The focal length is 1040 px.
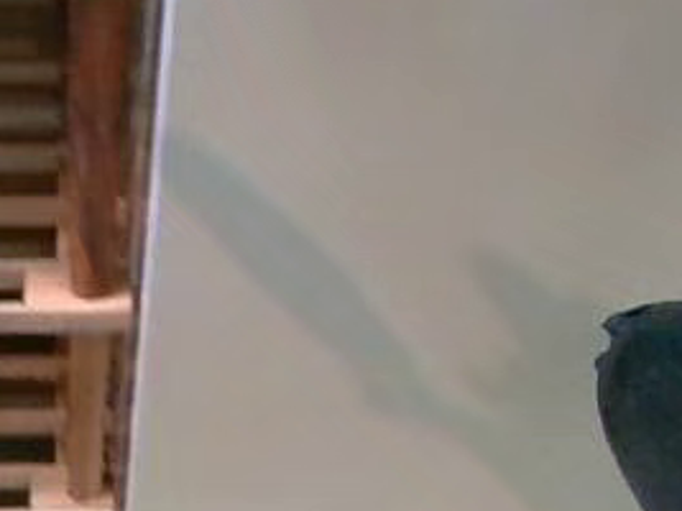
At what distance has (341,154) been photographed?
15.10 inches

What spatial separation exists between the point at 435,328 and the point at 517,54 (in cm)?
14.5

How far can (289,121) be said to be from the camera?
14.56 inches

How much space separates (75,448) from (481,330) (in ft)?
0.858

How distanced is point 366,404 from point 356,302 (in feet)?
0.258

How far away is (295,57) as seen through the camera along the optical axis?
350 millimetres

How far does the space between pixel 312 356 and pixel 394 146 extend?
0.417 ft

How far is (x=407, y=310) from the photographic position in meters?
0.453

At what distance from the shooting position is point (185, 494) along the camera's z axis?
1.822ft

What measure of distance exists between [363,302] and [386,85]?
11.6cm

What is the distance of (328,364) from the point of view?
1.571ft

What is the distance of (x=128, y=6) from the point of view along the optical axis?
375 mm

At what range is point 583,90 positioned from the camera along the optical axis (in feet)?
1.234

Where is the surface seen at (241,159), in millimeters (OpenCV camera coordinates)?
(-37, -35, 381)

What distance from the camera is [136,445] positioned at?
0.513 metres

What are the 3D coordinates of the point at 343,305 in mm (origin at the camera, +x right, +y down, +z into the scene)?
(0, 21, 448)

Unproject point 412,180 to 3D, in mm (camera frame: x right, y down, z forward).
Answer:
(26, -28, 397)
